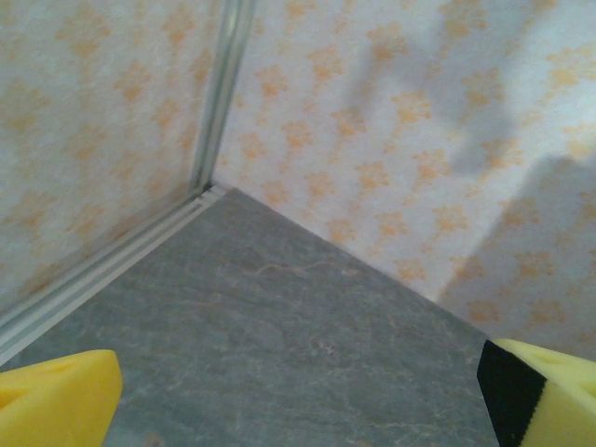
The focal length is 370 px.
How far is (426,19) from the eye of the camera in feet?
1.544

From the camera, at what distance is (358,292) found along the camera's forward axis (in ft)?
2.044

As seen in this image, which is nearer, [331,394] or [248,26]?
[331,394]

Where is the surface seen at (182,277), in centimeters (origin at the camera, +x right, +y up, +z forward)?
(-15.9, -7.6, 52.5)

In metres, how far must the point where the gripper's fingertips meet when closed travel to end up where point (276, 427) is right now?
0.377

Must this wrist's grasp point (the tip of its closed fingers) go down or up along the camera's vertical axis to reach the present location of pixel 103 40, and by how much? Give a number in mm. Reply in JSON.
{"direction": "up", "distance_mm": 227}

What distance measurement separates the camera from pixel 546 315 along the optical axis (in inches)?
23.43

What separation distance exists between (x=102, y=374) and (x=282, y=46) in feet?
1.856

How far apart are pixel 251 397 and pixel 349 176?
371mm

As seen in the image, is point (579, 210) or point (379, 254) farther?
point (379, 254)

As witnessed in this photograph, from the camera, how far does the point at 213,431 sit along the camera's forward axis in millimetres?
390

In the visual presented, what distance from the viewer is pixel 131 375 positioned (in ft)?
1.327

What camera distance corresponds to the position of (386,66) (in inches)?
20.34

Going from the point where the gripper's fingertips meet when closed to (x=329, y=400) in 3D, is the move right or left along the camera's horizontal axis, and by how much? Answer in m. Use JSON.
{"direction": "right", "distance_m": 0.044}

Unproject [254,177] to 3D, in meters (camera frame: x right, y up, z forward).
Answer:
(-0.074, 0.089, 0.697)

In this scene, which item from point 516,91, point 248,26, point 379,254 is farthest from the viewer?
point 379,254

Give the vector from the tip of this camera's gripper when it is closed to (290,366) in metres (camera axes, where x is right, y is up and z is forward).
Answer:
(-0.006, -0.151, 0.384)

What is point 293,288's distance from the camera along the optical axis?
58.1cm

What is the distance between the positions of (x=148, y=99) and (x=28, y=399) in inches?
19.27

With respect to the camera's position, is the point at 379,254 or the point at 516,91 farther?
the point at 379,254

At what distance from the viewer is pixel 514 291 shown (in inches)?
23.55

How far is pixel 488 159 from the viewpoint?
0.520 metres

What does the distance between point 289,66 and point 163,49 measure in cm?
19.4

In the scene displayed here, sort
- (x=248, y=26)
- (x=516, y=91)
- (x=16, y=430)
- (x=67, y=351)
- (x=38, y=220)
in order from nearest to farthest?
1. (x=16, y=430)
2. (x=67, y=351)
3. (x=38, y=220)
4. (x=516, y=91)
5. (x=248, y=26)

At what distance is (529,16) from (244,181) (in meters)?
0.496

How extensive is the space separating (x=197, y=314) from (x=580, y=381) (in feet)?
1.537

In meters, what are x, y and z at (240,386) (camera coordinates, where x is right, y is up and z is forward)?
(-0.063, -0.194, 0.436)
